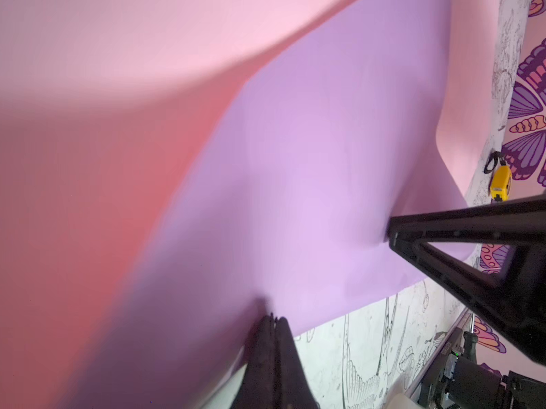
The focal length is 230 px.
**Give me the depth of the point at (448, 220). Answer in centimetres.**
12.1 centimetres.

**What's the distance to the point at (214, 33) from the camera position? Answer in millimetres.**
60 millimetres.

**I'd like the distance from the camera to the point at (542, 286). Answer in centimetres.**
10.4 centimetres.

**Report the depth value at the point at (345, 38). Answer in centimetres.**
8.6 centimetres.

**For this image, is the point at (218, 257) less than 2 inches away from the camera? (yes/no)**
No.

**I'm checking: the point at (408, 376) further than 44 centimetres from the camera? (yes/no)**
No.

